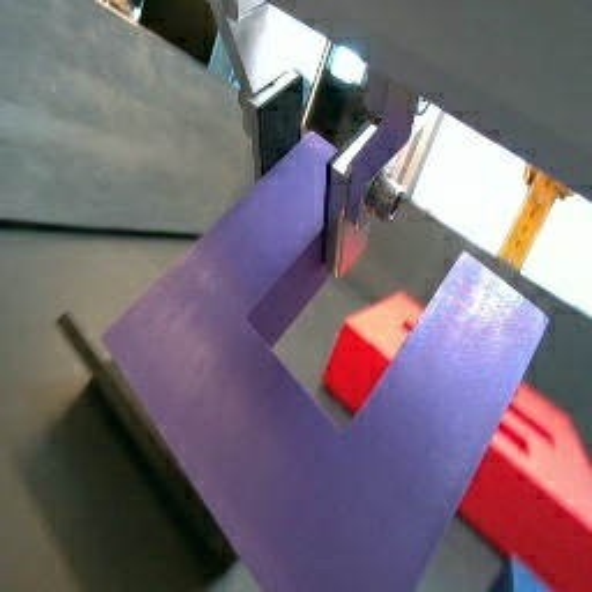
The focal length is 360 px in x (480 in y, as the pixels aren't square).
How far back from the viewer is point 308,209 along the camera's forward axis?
0.19 m

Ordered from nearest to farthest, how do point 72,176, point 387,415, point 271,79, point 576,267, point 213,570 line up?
point 387,415 → point 213,570 → point 271,79 → point 72,176 → point 576,267

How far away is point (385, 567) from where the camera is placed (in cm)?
12.2

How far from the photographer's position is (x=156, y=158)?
1.407 feet

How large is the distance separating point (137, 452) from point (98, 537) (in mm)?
43

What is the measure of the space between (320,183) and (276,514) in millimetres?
127

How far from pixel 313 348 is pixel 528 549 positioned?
22.1cm

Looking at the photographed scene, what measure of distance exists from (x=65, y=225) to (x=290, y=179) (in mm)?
237

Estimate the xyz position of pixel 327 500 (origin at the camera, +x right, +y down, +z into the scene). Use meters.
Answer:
(0.014, 0.056, 0.131)

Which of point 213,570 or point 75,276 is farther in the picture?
point 75,276

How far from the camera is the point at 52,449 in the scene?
0.17m

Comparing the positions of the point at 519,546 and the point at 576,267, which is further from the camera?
the point at 576,267

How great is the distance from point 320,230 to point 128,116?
32.4 cm

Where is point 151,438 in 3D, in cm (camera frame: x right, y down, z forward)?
(-6.2, 4.9, 16.3)

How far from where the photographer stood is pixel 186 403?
14.8cm

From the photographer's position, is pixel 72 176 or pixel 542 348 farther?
pixel 542 348

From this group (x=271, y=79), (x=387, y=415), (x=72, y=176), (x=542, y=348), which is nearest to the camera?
(x=387, y=415)

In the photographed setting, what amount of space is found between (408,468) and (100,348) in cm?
20.2

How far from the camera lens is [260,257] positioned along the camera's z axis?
6.99 inches

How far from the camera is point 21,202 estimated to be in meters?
0.29

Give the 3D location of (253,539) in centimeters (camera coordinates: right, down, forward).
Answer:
(-1.3, 6.5, 12.7)

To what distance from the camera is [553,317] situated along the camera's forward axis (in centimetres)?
50.7

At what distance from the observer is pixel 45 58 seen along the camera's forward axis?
338mm
